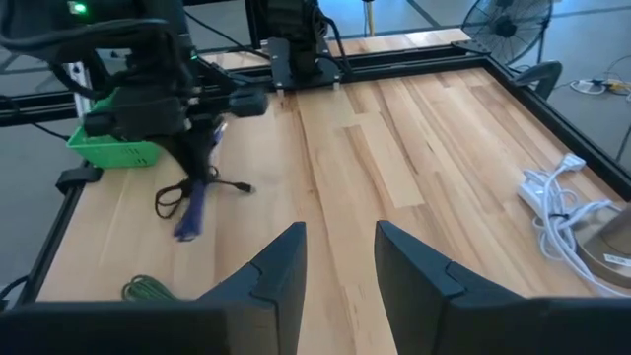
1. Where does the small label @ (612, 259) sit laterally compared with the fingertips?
Right: 308 mm.
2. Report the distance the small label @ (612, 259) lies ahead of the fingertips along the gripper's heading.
Approx. 191 mm.
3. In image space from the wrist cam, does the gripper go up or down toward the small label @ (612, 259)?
Down.
